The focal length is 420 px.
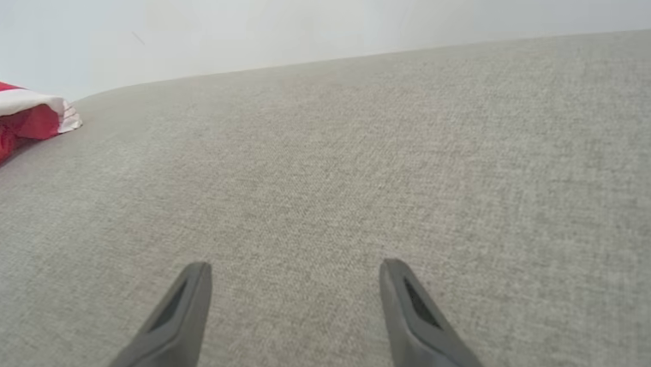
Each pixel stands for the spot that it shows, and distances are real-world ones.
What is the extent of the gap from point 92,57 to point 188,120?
23.84 inches

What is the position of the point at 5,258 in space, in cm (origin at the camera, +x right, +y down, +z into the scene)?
(-14.4, 3.2, 17.7)

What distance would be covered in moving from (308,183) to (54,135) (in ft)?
0.907

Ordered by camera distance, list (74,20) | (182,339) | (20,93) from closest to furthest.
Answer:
(182,339)
(20,93)
(74,20)

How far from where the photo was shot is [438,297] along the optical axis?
0.327 ft

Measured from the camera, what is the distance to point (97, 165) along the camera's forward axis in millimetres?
236

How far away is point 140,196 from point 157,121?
0.340ft

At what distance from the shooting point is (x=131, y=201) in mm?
185

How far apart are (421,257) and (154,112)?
24.3 centimetres

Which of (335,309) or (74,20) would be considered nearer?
(335,309)

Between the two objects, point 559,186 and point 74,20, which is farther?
point 74,20

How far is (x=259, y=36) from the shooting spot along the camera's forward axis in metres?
0.565

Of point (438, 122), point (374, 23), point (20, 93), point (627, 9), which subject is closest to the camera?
point (438, 122)

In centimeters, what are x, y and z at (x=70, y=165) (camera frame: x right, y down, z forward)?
(-15.5, -1.2, 25.3)

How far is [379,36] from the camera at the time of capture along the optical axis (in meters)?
0.492

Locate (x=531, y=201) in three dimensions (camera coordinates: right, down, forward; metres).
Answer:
(0.057, 0.005, 0.119)

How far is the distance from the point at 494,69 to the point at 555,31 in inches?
10.04

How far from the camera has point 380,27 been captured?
48.5cm

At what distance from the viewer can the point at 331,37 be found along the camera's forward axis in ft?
1.700

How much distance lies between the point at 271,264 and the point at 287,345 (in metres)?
0.031

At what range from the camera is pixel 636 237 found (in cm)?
10.0

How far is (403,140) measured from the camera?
16.6cm

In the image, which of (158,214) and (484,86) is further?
(484,86)
